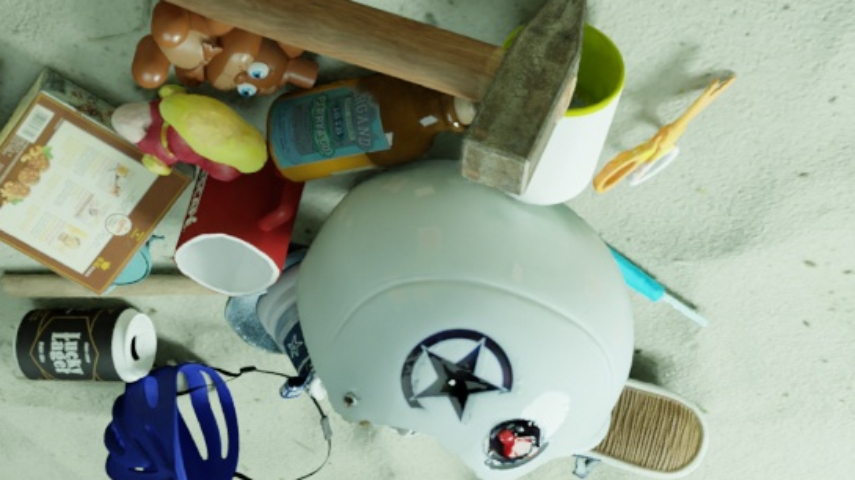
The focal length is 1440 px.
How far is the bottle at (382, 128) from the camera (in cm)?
103.6
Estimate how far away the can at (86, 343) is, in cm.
141.0
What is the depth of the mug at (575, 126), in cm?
97.8
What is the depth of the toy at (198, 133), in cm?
107.6
